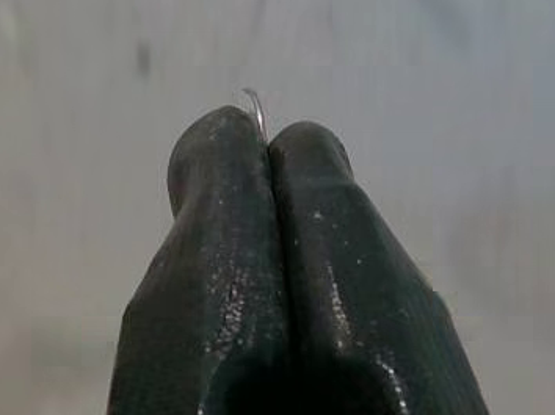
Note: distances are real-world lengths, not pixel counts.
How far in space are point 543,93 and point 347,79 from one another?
61mm

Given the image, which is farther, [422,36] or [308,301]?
[422,36]

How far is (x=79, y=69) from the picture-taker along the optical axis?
0.305 m

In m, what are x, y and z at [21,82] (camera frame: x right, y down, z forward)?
(-0.148, -0.072, 0.348)

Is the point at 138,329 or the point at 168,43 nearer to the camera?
the point at 138,329

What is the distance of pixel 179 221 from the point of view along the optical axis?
7.4cm

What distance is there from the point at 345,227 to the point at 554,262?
13.1 cm

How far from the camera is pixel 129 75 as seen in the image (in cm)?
27.8

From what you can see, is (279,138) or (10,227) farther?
(10,227)

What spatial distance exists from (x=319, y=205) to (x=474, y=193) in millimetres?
128

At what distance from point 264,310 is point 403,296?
1.4 cm

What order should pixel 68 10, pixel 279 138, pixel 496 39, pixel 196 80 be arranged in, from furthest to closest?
pixel 68 10, pixel 196 80, pixel 496 39, pixel 279 138

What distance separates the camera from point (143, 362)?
61 mm

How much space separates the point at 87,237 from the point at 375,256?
11.86 inches

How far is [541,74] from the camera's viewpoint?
0.165m

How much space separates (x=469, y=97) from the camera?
180mm

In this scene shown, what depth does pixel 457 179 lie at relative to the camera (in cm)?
19.1

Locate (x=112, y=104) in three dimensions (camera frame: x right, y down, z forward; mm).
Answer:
(-79, -50, 294)

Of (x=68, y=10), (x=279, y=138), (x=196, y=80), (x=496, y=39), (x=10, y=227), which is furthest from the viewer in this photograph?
(x=10, y=227)

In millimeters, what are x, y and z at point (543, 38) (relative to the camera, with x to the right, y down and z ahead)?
(68, -44, 162)

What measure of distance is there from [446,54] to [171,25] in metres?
0.120

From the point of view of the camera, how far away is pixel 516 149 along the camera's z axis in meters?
0.177

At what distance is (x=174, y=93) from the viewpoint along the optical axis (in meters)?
0.262
